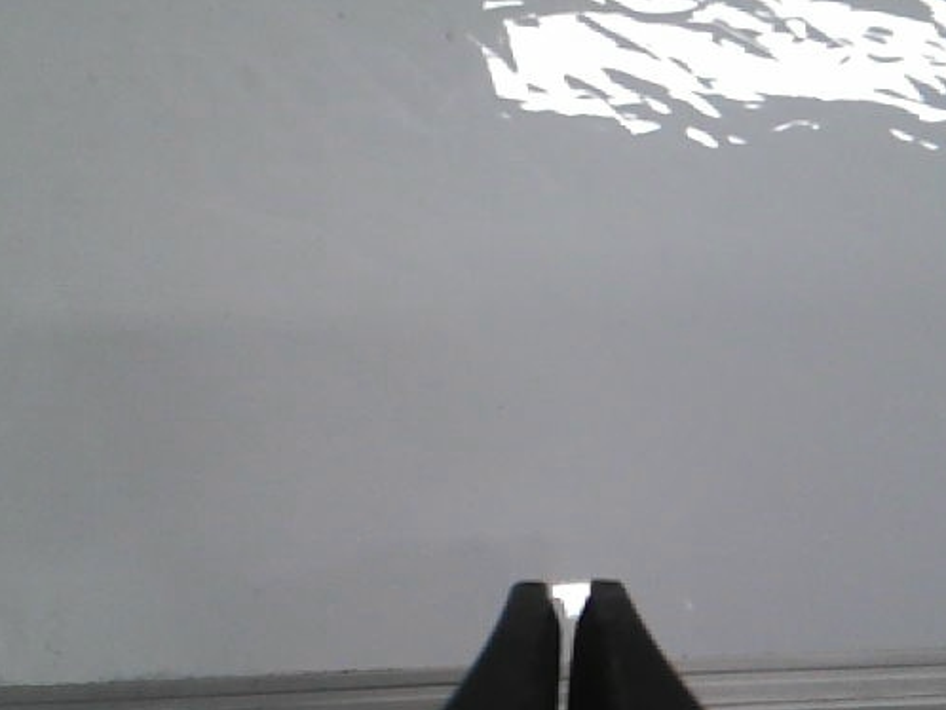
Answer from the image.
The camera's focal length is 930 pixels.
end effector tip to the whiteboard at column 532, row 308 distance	70 millimeters
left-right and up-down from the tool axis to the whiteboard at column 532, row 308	6 millimeters to the left / 26 millimeters up
